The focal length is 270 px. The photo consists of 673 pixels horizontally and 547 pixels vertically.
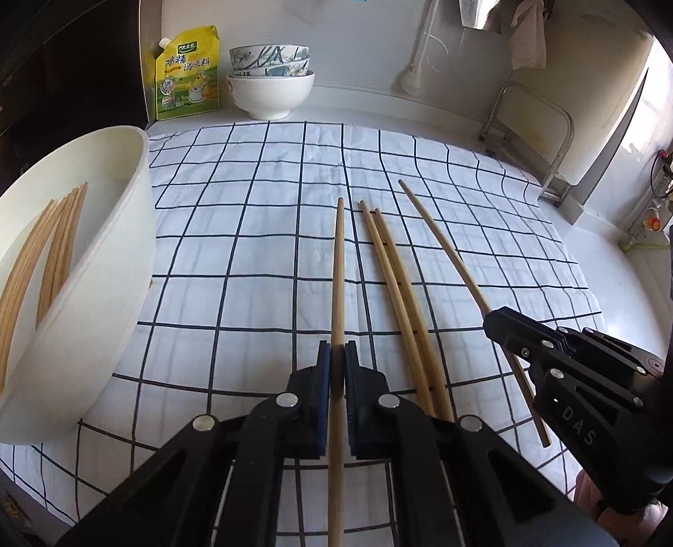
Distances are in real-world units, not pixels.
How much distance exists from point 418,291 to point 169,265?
0.604 ft

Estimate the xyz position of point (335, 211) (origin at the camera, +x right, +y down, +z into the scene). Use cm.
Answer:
(-0.1, -5.3, 22.5)

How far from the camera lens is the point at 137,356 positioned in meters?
0.12

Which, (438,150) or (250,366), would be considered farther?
(438,150)

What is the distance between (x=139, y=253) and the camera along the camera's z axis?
0.12 metres

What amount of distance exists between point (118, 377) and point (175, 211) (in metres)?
0.15

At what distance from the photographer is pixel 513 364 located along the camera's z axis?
129mm

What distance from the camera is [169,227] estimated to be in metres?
0.19

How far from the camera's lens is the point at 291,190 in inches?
9.33

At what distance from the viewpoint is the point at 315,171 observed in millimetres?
264

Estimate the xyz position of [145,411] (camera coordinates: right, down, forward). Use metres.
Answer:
(-0.107, 0.076, 0.105)

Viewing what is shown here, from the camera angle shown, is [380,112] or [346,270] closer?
[346,270]

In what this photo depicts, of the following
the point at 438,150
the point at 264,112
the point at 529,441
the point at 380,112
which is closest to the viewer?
the point at 529,441

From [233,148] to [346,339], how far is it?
0.828 ft

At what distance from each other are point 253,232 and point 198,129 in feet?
0.71

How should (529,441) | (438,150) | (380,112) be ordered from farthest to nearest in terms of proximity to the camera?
(380,112) → (438,150) → (529,441)

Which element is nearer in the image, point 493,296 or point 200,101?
point 493,296

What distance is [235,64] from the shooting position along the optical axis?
10.41 inches

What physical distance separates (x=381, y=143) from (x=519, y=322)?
0.875 feet

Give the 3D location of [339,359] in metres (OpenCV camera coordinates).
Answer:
(0.001, 0.038, 0.114)

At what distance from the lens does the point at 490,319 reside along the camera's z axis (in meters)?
0.14

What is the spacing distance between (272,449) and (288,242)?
6.14 inches

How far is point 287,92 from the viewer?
30.3 cm
